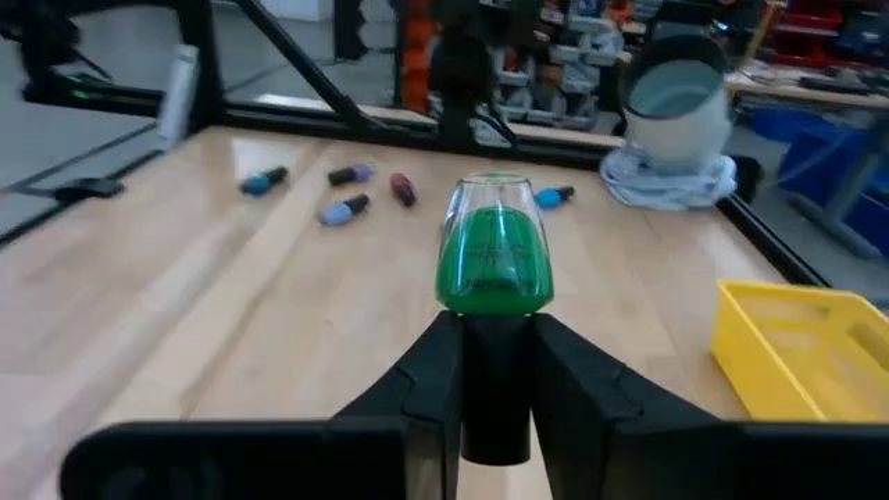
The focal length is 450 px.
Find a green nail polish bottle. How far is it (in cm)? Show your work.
Position in the image: (496, 260)
Edges: (441, 243), (546, 243)
Size in pixels = 546 - 441 = 105 px
True size: about 2.3 cm
Depth = focal length * true size / size in pixels = 450 * 2.3 / 105 = 9.9 cm
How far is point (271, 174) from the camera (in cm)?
52.1
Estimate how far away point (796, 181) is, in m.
2.90
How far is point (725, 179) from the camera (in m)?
0.55
